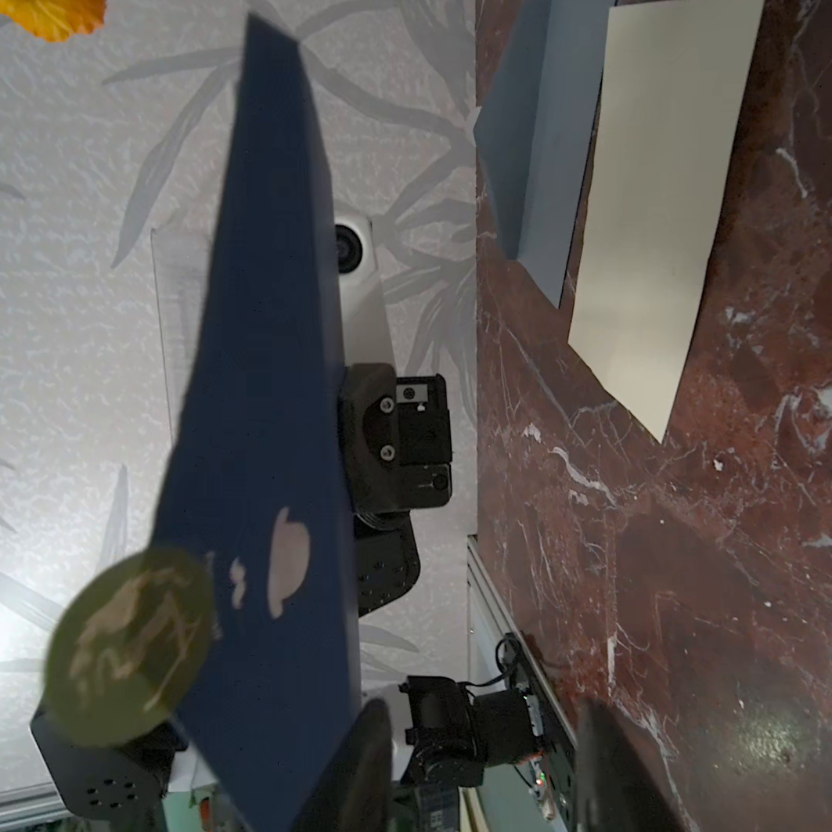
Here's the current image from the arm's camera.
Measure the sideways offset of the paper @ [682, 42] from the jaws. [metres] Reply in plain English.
0.102 m to the right, roughly.

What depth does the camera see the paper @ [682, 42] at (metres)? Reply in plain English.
Estimated at 0.274 m.

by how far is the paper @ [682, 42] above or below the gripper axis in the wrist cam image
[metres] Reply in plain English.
The paper @ [682, 42] is 0.129 m up.

